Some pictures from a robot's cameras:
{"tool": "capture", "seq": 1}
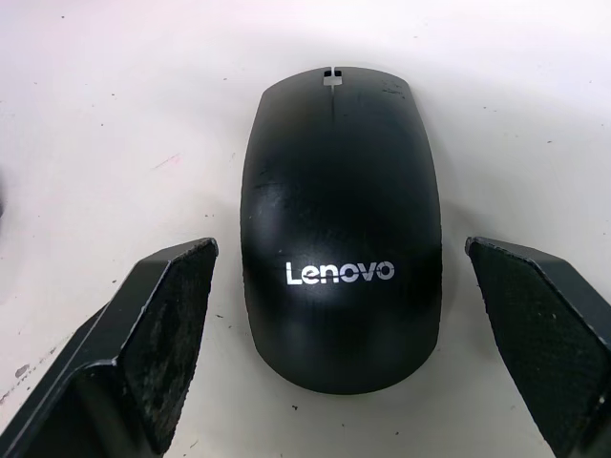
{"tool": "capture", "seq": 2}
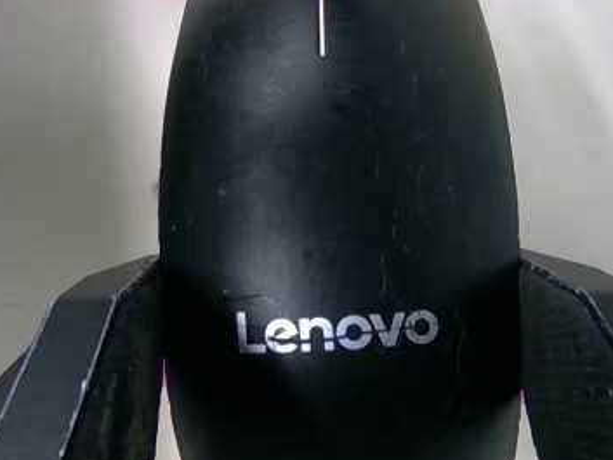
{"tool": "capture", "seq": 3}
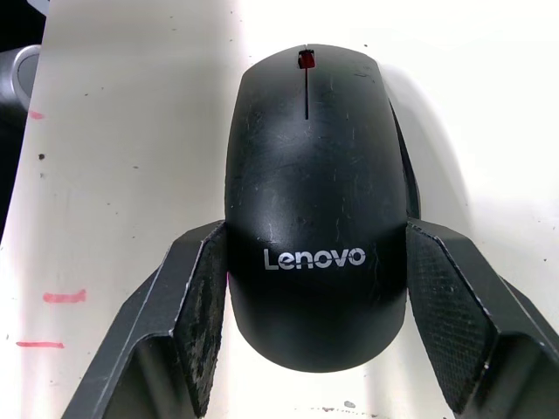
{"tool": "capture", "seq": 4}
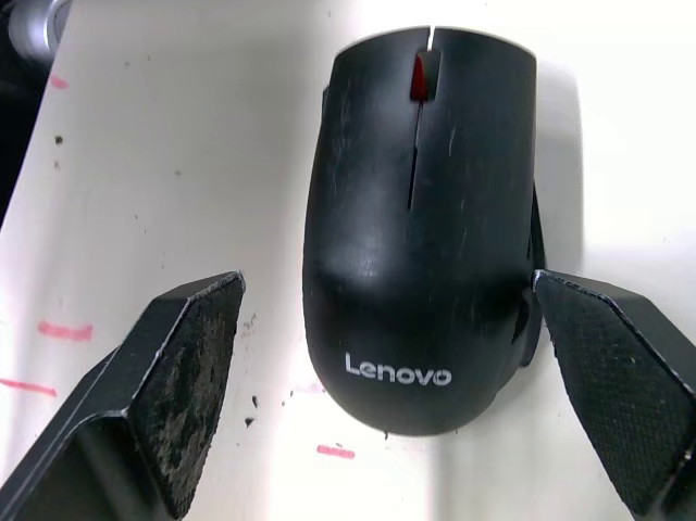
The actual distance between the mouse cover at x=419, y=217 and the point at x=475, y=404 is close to five centimetres.
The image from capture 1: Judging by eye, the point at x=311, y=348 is nine centimetres from the camera.
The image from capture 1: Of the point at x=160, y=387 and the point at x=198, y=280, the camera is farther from the point at x=198, y=280.
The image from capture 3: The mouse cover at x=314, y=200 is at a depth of nine centimetres.
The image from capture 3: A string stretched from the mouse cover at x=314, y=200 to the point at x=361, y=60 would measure six centimetres.
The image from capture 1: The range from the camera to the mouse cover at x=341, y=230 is nine centimetres.
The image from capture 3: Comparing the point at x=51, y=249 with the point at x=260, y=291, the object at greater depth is the point at x=51, y=249.
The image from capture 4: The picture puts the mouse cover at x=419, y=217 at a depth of ten centimetres.
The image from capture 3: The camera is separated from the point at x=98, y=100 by eighteen centimetres.
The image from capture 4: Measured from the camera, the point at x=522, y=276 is eleven centimetres away.
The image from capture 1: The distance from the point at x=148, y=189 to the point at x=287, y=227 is seven centimetres.
